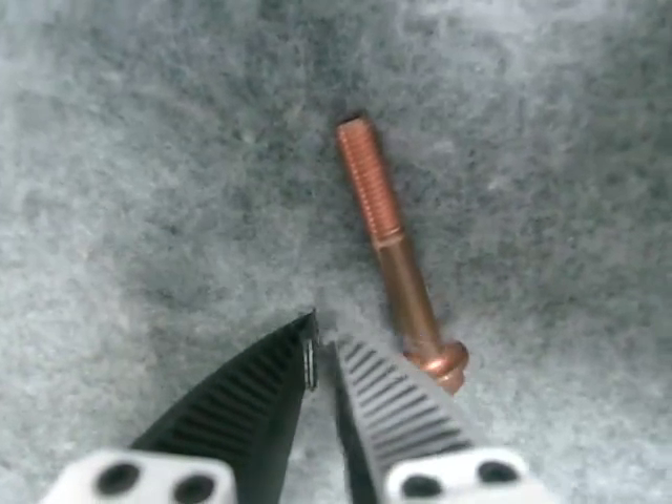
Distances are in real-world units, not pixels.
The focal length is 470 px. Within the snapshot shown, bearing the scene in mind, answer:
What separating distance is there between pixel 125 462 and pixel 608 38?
0.132 metres

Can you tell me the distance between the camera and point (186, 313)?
0.152 metres

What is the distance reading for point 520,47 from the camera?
0.370ft

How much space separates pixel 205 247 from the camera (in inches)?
5.58

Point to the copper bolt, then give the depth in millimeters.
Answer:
[394,253], 131 millimeters

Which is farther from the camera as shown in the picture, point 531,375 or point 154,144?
point 531,375

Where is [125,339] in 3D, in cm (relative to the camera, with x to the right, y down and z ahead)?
(-7.1, 2.9, 15.9)

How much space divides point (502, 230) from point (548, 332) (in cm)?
3.7

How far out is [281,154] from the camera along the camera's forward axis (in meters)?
0.128

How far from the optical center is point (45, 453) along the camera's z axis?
0.610 ft

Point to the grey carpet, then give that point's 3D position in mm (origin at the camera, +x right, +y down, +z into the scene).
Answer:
[159,158], at (-49, -26, 131)

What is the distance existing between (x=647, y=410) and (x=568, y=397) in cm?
2.6

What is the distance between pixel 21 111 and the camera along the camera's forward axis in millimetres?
129

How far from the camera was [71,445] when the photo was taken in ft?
0.600

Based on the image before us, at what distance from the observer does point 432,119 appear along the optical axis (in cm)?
12.1

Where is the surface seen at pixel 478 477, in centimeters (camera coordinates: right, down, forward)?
(2.2, 3.5, 7.5)

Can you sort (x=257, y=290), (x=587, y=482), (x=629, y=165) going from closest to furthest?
(x=629, y=165) → (x=257, y=290) → (x=587, y=482)

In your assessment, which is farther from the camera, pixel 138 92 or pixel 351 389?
pixel 138 92

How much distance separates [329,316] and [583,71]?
0.095 meters
